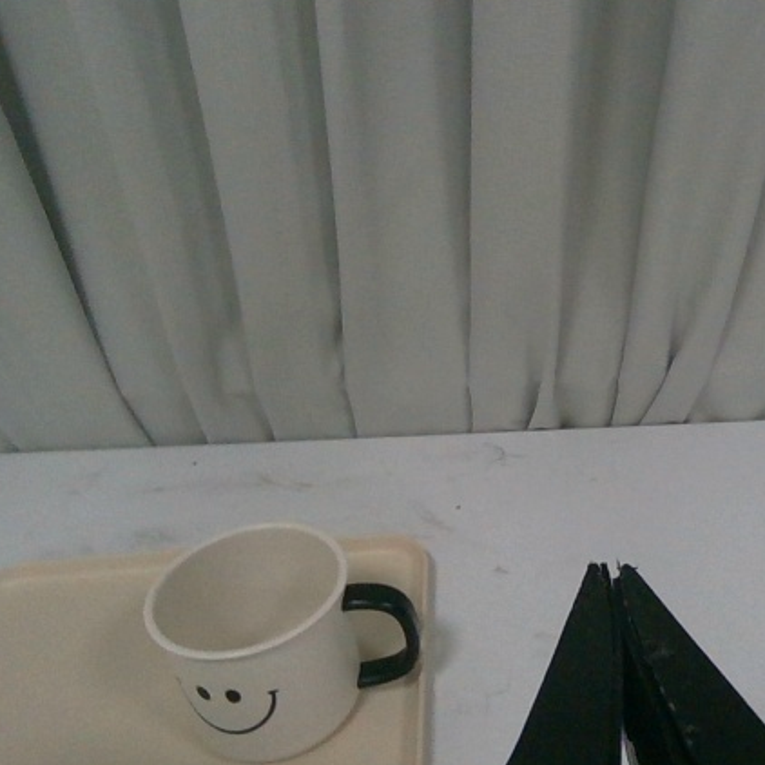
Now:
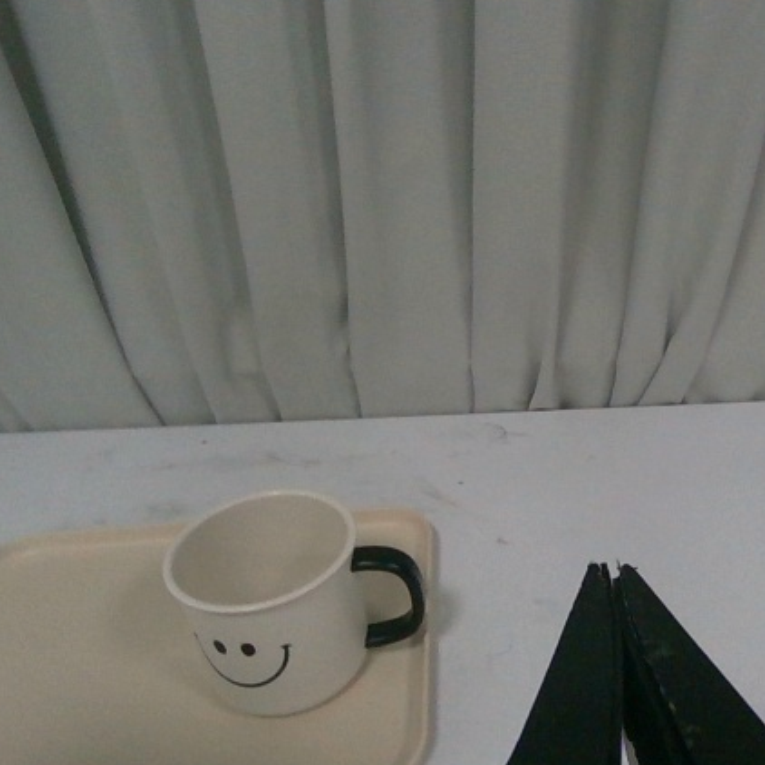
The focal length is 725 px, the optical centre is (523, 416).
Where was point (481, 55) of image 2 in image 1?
[478, 68]
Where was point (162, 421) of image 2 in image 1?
[151, 441]
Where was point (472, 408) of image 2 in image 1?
[470, 428]
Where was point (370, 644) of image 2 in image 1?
[363, 684]
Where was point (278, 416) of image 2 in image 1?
[270, 436]
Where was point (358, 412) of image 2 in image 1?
[353, 432]
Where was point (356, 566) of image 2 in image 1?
[347, 605]
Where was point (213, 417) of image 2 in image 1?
[203, 438]
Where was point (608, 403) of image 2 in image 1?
[609, 422]
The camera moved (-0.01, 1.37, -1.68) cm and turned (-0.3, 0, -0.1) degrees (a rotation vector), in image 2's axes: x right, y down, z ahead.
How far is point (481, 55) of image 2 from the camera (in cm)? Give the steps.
Same point in image 1: (478, 68)
Lens distortion: small
Without the rotation = (478, 68) rotated by (0.3, 0, 0.1) degrees = (478, 63)
Parallax in y = 63 - 55 = 8 px, too small to triangulate
Depth by eye ≈ 45.4 cm
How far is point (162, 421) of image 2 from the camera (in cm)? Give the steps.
Same point in image 1: (151, 441)
Lens distortion: small
Without the rotation = (151, 441) rotated by (0.3, 0, 0.1) degrees = (151, 437)
Parallax in y = 437 - 421 = 16 px
Pixels from centre = 437 - 416 = 21 px
Depth = (focal length * move down - pixels from centre * move ahead) / parallax = (725 * 1.37 - 21 * (-1.68)) / 16 = (993.25 - (-35.28)) / 16 = 1028.53 / 16 = 64.3 cm
